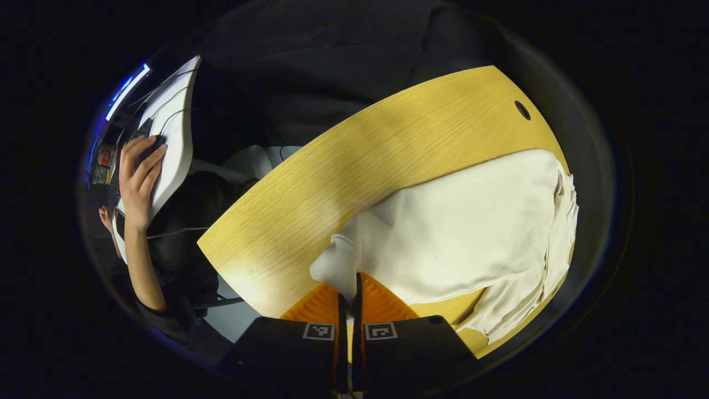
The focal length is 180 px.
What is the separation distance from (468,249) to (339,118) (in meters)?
0.804

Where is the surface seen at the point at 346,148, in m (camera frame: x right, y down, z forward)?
(-0.007, -0.060, 0.163)

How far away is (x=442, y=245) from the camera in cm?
16.1

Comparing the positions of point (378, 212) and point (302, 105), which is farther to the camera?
point (302, 105)

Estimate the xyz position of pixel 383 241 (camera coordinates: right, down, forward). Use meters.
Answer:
(0.027, 0.040, 0.157)

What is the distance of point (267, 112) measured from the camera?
0.695 m

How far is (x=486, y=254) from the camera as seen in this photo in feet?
0.530

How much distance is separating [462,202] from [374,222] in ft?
0.331

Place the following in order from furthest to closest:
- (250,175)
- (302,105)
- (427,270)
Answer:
(250,175) > (302,105) > (427,270)

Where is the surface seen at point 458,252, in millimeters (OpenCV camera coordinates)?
(115, 61, 161)

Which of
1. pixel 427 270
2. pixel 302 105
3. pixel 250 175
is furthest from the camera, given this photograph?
pixel 250 175

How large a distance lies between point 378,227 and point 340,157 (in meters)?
0.082

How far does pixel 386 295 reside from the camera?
0.103 m

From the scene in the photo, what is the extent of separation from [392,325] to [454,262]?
0.133 m

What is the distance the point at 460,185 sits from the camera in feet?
0.542

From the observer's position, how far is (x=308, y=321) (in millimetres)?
74

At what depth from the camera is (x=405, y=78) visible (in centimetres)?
53.3

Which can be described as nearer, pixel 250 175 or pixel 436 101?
pixel 436 101

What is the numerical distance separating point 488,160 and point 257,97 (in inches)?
33.95

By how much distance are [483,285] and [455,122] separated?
0.238 metres

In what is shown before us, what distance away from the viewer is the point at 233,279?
6.13 inches

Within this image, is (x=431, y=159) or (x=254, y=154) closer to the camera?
(x=431, y=159)

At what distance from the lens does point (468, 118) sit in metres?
0.172
